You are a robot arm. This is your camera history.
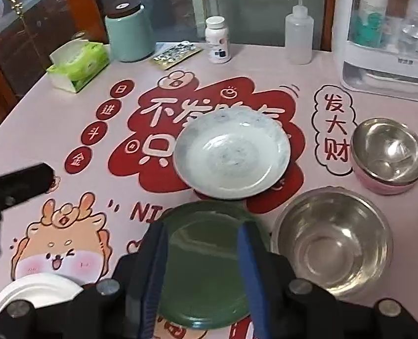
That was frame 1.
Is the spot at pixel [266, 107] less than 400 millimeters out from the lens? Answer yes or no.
no
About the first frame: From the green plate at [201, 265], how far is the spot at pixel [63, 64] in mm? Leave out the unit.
560
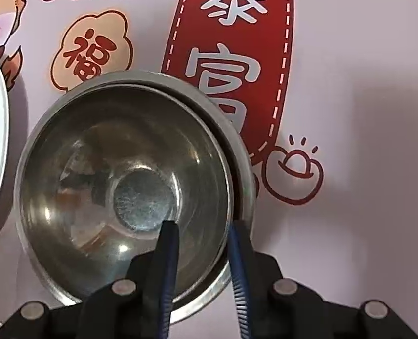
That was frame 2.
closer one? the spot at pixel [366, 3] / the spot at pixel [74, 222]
spot at pixel [74, 222]
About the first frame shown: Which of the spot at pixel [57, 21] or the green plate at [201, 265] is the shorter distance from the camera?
green plate at [201, 265]
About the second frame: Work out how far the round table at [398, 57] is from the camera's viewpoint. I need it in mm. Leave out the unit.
202
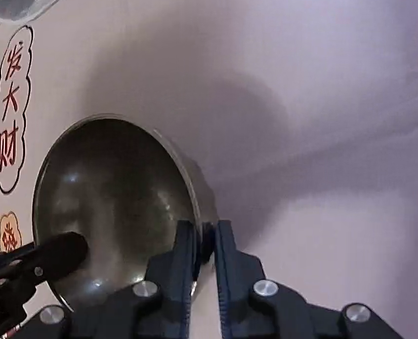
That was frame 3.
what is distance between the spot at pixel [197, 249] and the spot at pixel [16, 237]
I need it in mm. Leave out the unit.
235
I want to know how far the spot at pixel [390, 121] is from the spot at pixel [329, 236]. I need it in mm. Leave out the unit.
71
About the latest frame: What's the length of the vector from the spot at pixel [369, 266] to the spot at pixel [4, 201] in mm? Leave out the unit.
328
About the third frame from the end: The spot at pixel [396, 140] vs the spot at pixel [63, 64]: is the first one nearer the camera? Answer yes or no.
yes
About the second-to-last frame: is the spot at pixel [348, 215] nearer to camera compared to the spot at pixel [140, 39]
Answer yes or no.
yes
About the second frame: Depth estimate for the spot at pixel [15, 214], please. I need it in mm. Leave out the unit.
168
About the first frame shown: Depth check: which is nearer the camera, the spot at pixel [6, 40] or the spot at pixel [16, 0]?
spot at pixel [16, 0]
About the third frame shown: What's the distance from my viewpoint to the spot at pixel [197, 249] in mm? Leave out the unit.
111
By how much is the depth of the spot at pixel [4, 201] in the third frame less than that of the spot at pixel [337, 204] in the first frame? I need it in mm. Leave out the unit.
104
